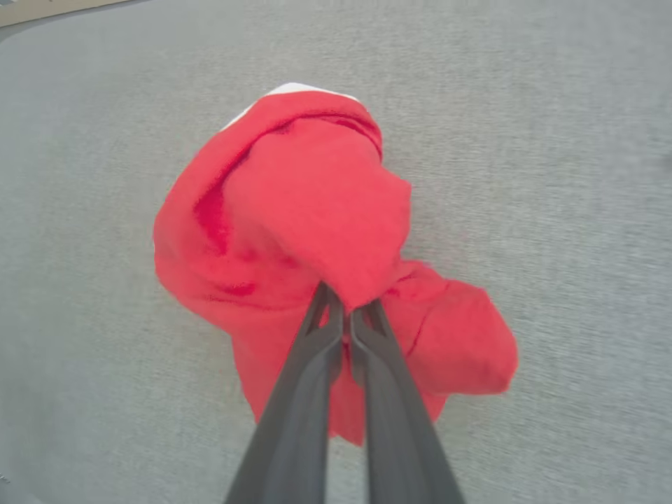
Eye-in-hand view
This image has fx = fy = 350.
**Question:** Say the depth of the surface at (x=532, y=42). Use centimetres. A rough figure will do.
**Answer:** 21 cm

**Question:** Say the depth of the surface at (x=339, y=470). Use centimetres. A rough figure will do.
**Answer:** 19 cm

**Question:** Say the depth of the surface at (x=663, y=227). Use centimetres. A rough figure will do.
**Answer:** 17 cm

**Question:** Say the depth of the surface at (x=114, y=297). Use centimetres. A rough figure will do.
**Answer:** 26 cm

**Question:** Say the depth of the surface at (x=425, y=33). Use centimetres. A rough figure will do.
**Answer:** 24 cm

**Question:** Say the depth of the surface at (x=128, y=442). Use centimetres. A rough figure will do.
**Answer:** 24 cm

